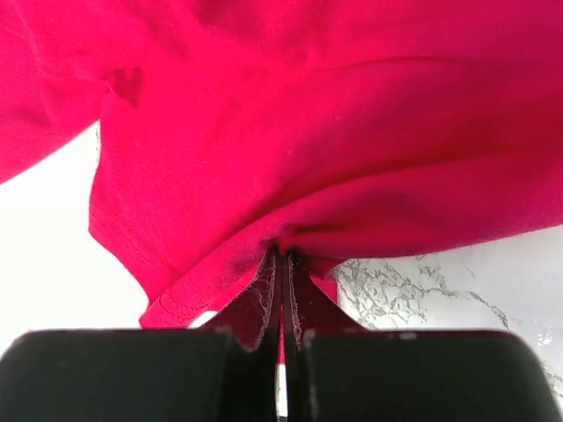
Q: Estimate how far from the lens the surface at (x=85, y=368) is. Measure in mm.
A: Approximately 33 mm
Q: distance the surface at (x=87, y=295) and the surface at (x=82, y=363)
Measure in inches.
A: Approximately 8.7 in
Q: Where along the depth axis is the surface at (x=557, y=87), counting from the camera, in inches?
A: Approximately 3.9 in
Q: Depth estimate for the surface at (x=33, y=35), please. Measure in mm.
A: Approximately 149 mm
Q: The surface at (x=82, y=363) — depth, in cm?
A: Approximately 3.3 cm
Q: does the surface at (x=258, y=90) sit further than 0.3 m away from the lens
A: No
